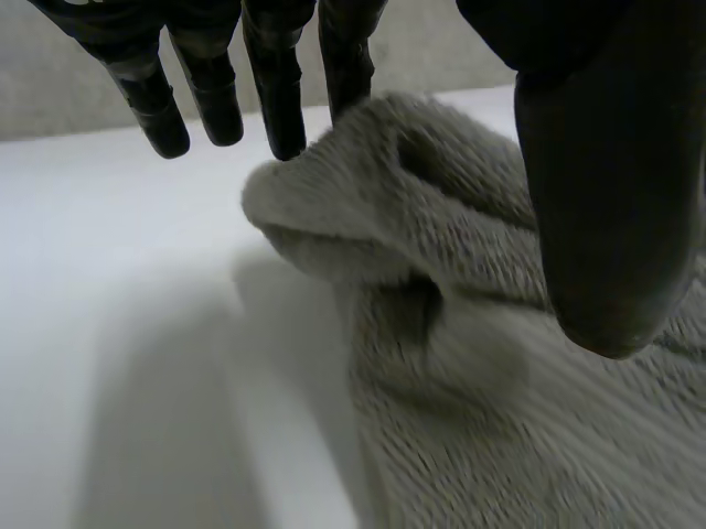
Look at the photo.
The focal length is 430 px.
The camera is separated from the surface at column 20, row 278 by 12.5 in.
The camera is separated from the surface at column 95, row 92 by 21.6 in.
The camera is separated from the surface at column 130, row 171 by 18.5 in.
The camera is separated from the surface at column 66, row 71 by 20.7 in.
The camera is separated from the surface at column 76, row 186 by 17.3 in.
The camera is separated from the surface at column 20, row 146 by 20.5 in.
